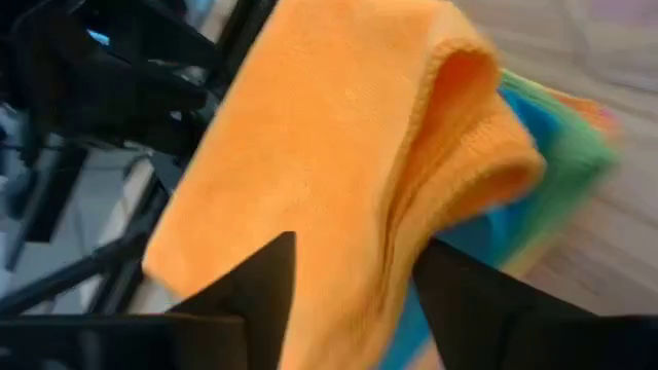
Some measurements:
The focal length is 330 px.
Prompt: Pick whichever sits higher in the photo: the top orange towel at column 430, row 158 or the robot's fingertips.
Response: the top orange towel at column 430, row 158

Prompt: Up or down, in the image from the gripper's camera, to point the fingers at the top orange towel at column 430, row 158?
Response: up

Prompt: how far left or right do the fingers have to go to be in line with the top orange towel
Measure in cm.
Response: 2.3 centimetres right

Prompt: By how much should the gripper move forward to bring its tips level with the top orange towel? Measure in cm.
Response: 1.0 centimetres

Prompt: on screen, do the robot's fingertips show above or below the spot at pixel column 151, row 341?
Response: above

